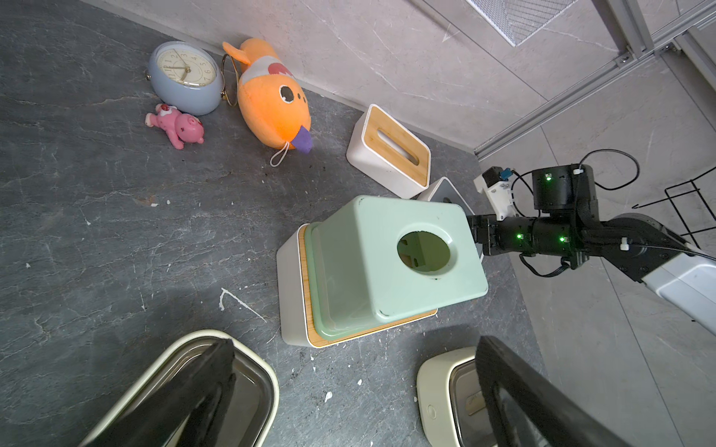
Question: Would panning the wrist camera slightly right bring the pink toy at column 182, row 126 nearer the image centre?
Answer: no

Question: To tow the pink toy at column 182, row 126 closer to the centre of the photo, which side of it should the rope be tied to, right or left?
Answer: right

